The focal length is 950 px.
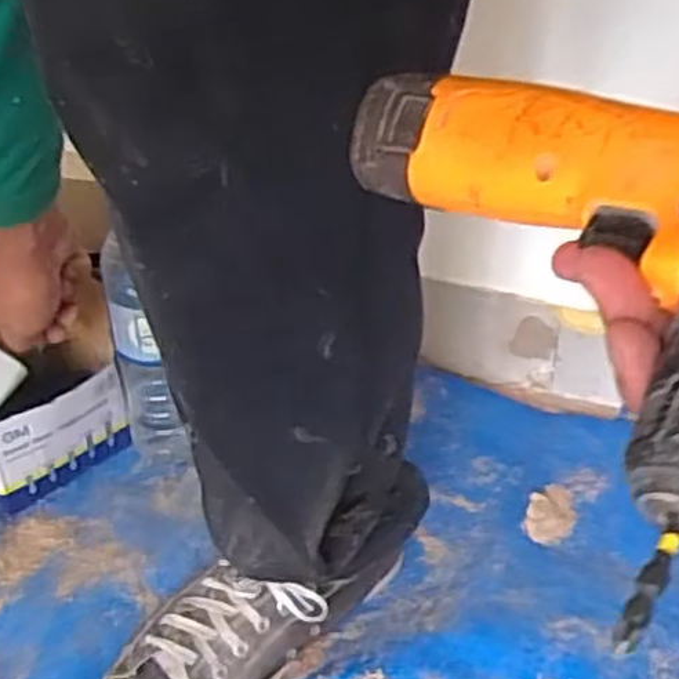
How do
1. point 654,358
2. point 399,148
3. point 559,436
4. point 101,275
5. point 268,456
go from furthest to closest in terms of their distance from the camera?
point 559,436
point 101,275
point 268,456
point 399,148
point 654,358

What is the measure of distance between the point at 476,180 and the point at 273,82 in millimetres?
116

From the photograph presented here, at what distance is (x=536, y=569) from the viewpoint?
70.6 centimetres

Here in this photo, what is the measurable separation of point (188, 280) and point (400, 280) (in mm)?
131

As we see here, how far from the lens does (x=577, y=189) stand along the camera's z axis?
1.049ft

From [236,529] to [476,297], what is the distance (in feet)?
1.19

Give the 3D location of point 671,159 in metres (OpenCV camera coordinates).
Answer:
(0.103, -0.056, 0.306)

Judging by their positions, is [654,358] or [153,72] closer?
[654,358]

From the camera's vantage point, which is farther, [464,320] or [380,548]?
[464,320]

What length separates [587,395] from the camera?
0.89 meters

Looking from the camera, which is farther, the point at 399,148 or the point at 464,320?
the point at 464,320

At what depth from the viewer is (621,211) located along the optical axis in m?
0.31

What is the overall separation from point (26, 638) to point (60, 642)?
0.03 m

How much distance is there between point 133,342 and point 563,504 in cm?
36.9

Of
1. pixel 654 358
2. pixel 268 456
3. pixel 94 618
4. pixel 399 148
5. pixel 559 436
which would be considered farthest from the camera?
pixel 559 436

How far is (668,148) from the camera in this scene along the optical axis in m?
0.31

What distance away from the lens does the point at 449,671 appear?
25.03 inches

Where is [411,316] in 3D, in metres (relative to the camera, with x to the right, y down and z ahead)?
(0.041, -0.013, 0.559)

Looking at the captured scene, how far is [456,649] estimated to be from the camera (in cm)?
64.7

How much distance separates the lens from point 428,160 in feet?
1.18

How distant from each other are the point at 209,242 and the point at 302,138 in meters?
0.07

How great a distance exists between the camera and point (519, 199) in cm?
33.7

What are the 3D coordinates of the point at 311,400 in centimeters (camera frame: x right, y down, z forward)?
(-1.6, 3.4, 51.9)
